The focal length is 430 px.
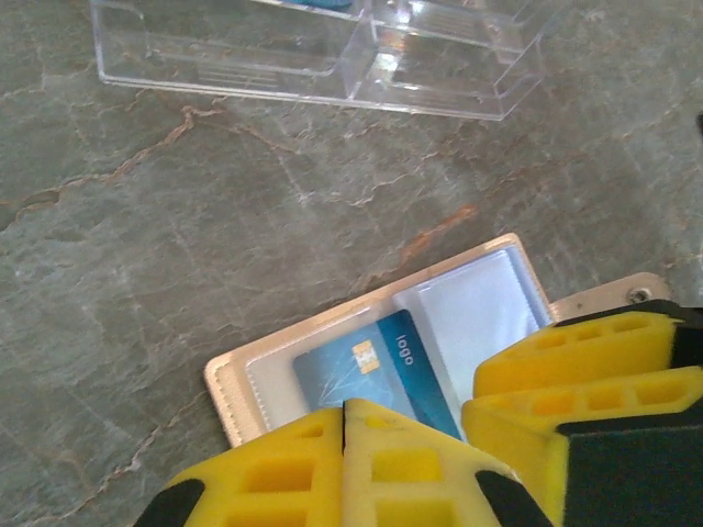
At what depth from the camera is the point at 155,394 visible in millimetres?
135

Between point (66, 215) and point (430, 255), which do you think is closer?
point (66, 215)

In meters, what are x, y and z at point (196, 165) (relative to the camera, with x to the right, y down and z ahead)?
(-0.055, -0.037, 0.159)

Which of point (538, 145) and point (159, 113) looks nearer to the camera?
point (159, 113)

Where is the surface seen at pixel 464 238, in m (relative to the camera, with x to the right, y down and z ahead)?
(0.056, -0.012, 0.206)

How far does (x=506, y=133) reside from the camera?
239mm

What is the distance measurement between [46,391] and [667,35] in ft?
1.592

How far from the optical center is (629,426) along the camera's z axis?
3.64 inches

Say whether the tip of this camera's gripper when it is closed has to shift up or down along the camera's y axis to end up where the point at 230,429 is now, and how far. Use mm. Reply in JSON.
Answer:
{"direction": "down", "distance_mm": 19}

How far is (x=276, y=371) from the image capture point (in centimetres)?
15.0

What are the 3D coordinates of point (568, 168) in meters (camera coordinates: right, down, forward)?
(0.133, -0.057, 0.256)

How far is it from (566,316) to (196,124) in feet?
0.638

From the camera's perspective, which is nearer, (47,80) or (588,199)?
(47,80)

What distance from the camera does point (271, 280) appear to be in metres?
0.160

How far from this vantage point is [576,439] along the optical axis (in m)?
0.096

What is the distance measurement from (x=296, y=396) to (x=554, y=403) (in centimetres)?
8.0

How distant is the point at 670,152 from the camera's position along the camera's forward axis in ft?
1.029

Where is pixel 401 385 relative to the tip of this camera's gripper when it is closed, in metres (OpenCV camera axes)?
(0.020, 0.011, 0.070)

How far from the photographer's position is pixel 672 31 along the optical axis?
36.7 cm

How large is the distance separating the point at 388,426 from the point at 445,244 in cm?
13.4

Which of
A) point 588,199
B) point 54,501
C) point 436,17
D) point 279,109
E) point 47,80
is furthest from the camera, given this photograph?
point 588,199

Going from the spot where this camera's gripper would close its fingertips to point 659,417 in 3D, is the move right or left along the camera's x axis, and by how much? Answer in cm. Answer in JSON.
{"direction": "right", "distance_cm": 6.7}

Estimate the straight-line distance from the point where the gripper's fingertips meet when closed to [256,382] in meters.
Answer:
0.062

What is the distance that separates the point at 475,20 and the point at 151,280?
23.1 cm

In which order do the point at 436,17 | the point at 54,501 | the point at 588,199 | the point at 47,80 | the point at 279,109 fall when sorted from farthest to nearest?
the point at 588,199, the point at 436,17, the point at 279,109, the point at 47,80, the point at 54,501

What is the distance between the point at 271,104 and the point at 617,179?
0.745 ft

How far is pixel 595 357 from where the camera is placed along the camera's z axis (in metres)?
0.134
